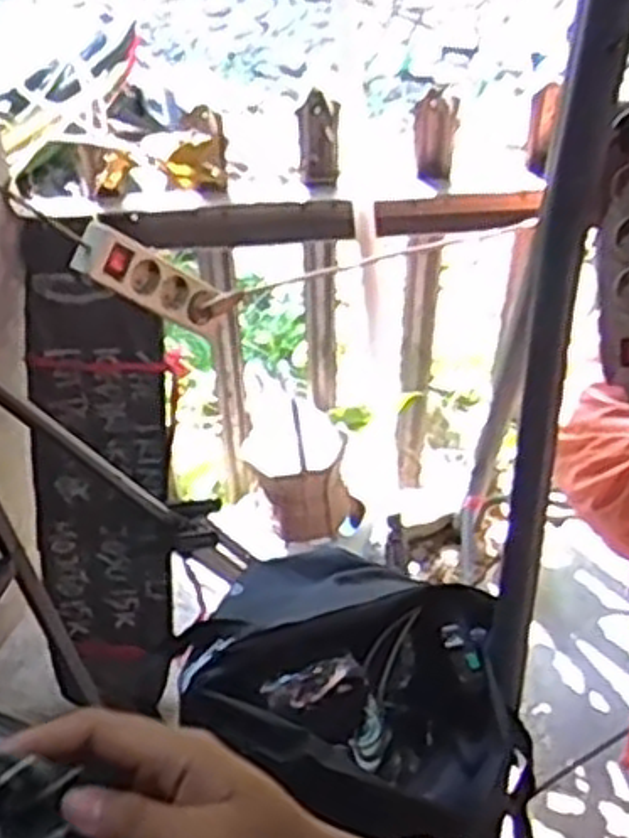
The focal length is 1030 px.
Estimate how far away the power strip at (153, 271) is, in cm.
112.5
